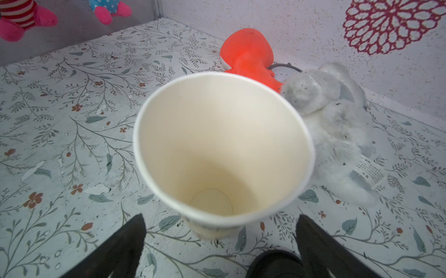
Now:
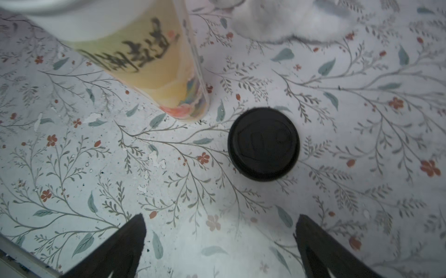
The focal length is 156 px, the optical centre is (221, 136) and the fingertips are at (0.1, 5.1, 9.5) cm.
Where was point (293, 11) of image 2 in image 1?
[329, 173]
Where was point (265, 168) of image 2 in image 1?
out of view
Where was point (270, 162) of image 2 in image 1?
out of view
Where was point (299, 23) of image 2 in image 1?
[332, 183]
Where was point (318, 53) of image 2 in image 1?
[340, 206]
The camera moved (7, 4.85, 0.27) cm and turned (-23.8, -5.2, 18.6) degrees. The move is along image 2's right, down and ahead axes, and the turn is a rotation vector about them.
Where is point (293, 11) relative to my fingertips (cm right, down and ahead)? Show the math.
In image 1: (329, 173)
Lens distortion: small
With the camera's turn undone = (329, 173) rotated by (23.8, 5.2, -18.6) degrees = (352, 65)
Parallax in x = 352 - 293 = 59 px
Pixels from centre = 352 - 221 = 131 px
Depth = (focal length × move right - pixels from centre × move ahead) / parallax = (156 × 7 - 131 × 0.27) / 59 = (1092 - 35.37) / 59 = 1056.63 / 59 = 17.9 cm
Right of the camera ≈ 8.2 cm
Down from the camera ≈ -13.5 cm
Offset = (right, down, depth) - fingertips = (8.2, -13.5, 17.9) - (0.1, 5.1, 9.5) = (8.1, -18.6, 8.4) cm
Between the fingers? no
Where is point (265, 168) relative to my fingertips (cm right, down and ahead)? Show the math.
In image 1: out of view, so can't triangulate
Estimated depth ≈ 17.9 cm
Right of the camera ≈ 5.1 cm
Down from the camera ≈ 3.5 cm
Offset = (right, down, depth) - fingertips = (5.1, 3.5, 17.9) - (0.1, 5.1, 9.5) = (5.0, -1.6, 8.4) cm
Between the fingers? no
